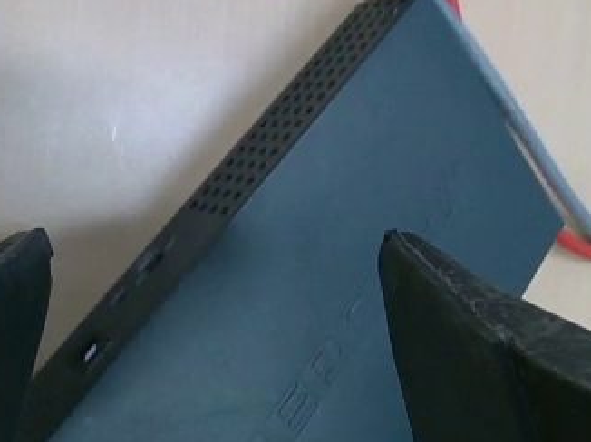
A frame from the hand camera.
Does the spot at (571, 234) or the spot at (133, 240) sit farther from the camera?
spot at (571, 234)
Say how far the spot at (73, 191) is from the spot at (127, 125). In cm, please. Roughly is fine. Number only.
2
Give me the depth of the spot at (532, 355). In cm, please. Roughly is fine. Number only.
8
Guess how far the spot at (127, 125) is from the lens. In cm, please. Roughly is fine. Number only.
17
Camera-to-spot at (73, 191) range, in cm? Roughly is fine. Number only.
16
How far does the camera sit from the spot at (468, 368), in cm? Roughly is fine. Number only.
10
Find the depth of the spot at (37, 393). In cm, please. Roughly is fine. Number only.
16
